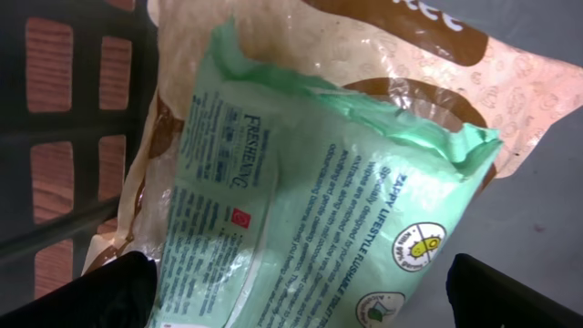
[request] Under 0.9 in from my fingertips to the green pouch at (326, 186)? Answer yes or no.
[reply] No
